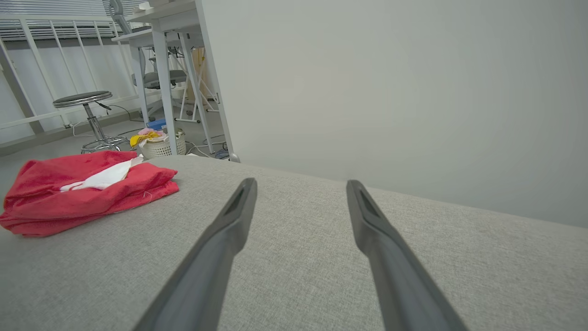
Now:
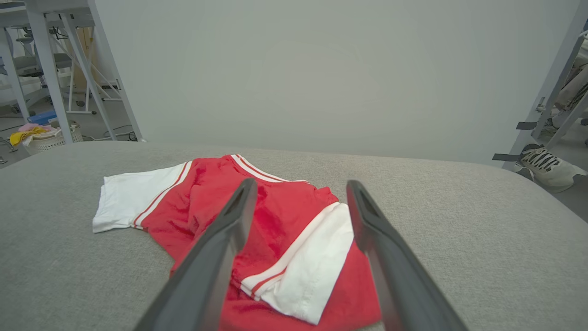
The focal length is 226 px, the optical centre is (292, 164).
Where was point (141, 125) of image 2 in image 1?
[233, 138]
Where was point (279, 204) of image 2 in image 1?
out of view
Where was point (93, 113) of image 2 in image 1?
[197, 122]
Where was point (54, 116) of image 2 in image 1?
[165, 123]
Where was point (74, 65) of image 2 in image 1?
[187, 80]
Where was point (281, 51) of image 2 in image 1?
[411, 57]
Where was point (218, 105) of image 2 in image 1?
[315, 124]
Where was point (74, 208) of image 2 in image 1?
[141, 257]
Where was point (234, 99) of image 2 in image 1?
[335, 118]
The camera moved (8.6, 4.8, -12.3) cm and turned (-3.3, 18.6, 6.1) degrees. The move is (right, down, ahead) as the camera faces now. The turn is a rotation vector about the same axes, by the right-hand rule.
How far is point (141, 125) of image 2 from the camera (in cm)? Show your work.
Same point in image 1: (233, 138)
Lens distortion: small
With the camera's turn undone = (233, 138) rotated by (3.3, -18.6, -6.1) degrees = (139, 131)
Parallax in y = 131 - 125 = 6 px, too small to triangulate
Depth by eye: about 80.4 cm
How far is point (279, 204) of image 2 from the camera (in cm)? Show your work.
Same point in image 1: out of view, so can't triangulate
Depth by eye: about 24.0 cm
